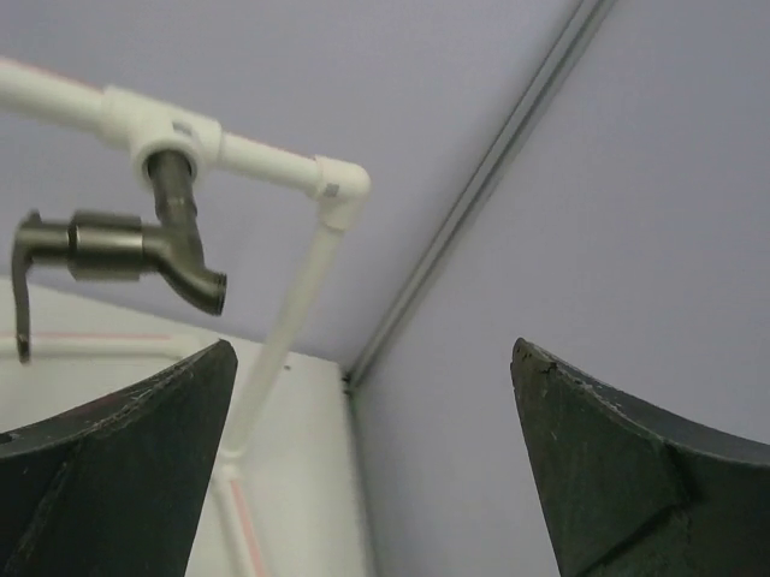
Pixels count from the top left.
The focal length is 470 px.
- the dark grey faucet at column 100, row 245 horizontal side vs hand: left
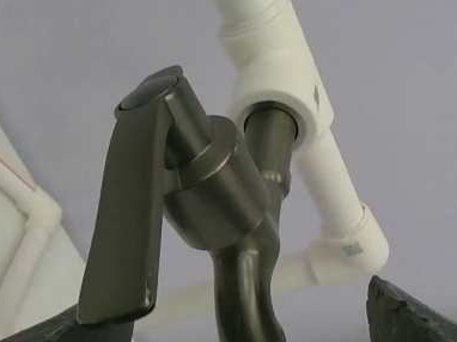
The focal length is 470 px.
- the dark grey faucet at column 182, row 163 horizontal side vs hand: left
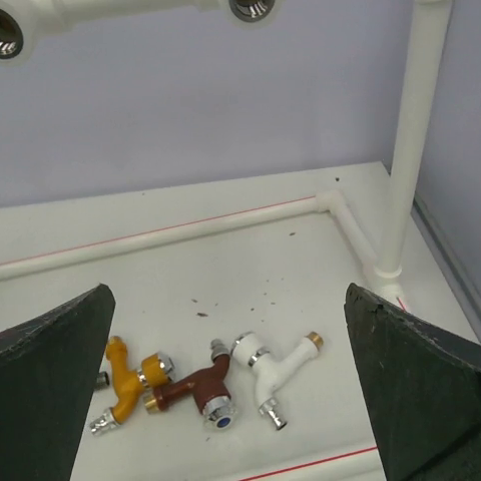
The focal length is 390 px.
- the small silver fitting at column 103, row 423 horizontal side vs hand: left
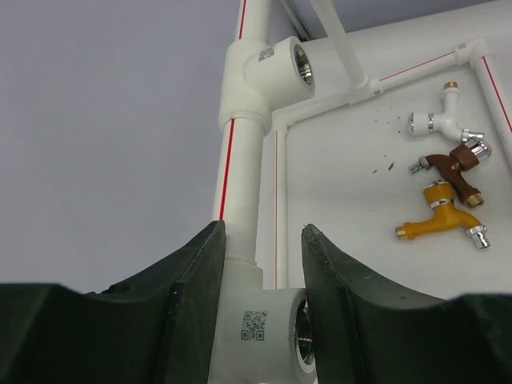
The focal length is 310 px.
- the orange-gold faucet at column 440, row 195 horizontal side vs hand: right
